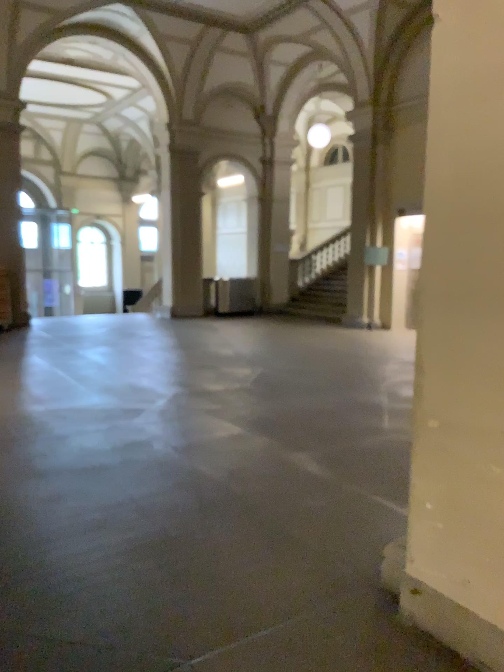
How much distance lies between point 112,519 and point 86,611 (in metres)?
0.87

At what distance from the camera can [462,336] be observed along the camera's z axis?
2.12 meters

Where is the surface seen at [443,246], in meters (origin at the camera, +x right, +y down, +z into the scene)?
(0.73, -0.33, 2.18)

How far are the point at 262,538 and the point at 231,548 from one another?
21cm

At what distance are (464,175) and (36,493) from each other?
317 cm

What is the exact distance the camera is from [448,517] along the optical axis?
2.23 metres

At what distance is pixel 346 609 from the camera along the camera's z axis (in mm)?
2525

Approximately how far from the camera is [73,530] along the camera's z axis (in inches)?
126

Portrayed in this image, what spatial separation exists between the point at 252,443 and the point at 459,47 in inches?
133

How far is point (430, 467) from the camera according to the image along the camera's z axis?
7.53ft

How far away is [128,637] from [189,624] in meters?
0.25

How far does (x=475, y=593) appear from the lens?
2.15 meters

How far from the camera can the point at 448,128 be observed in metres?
2.12

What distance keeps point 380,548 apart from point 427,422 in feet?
3.55

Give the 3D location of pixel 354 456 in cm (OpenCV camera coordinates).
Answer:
(79, 96, 443)

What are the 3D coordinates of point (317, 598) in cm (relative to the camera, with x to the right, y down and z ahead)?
(30, 121, 260)

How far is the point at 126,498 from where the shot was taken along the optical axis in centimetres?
364

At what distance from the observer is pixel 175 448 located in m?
4.56
